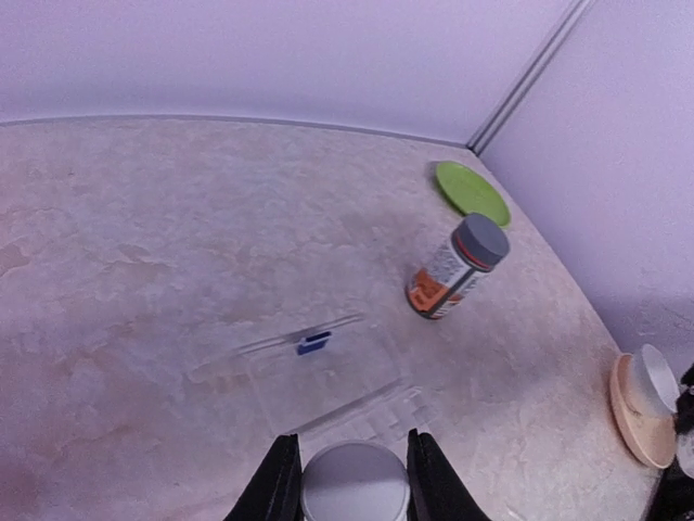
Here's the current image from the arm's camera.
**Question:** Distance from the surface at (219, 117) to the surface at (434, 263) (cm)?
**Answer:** It comes to 35.0 centimeters.

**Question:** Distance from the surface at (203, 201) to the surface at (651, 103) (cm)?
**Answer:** It comes to 74.8 centimeters.

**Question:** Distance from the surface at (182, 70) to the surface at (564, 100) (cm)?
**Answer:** It comes to 69.6 centimeters.

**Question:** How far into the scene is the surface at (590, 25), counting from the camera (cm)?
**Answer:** The depth is 56.1 centimeters.

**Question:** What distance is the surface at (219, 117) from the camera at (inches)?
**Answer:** Roughly 19.0 inches.

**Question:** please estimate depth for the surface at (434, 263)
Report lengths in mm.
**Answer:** It's 354 millimeters away.

